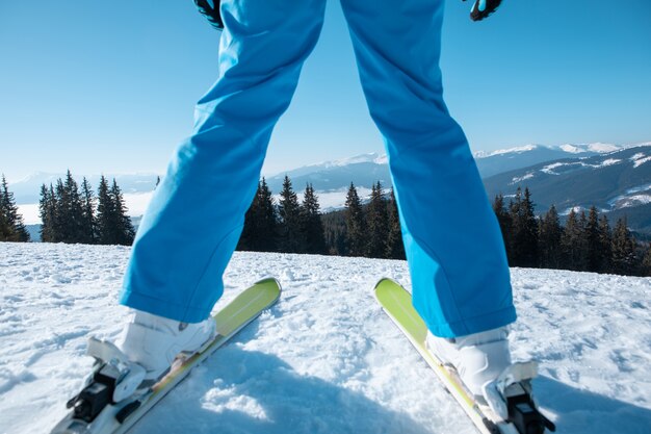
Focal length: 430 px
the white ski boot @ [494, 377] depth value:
78.0 cm
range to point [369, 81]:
79.6 cm
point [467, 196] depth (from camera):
78.5 cm
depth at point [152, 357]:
78.3 cm
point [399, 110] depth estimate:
79.0 cm
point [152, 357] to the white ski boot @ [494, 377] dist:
62.1 cm
